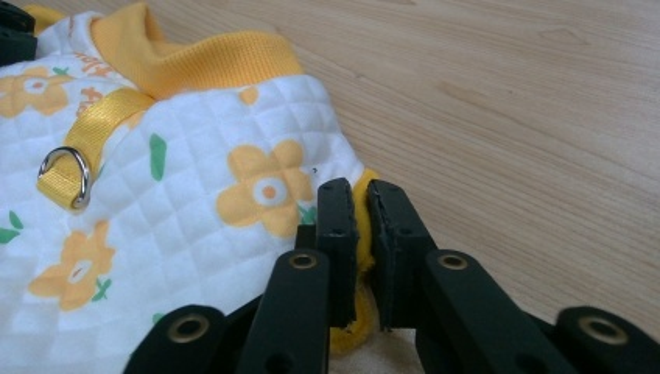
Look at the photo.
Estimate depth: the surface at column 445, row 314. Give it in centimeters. About 5.9 cm
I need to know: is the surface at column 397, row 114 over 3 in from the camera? Yes
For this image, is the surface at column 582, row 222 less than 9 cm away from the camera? No
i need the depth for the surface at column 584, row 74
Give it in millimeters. About 146 mm
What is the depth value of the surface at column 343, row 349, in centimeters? About 8.4 cm
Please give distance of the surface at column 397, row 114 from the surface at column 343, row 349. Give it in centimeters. About 9.4 cm
